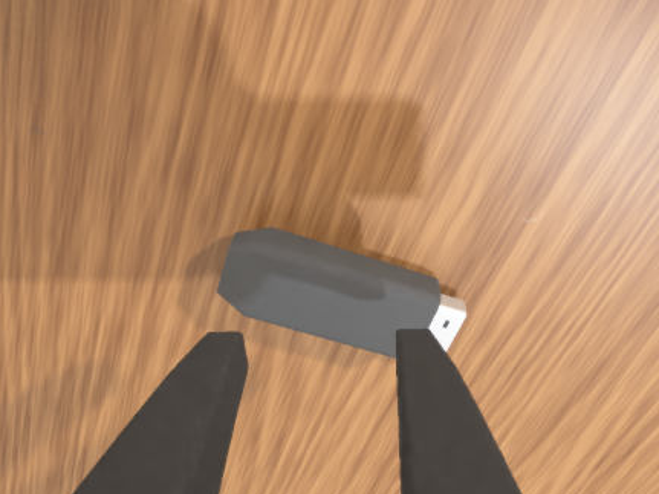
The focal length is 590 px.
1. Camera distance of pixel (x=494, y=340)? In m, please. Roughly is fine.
0.12 m
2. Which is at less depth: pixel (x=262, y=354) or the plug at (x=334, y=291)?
the plug at (x=334, y=291)
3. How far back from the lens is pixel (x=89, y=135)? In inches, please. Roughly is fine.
4 in
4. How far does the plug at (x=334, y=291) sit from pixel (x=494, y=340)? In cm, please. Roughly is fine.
4 cm
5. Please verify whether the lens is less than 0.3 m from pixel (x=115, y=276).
yes
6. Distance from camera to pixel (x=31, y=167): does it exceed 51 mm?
yes
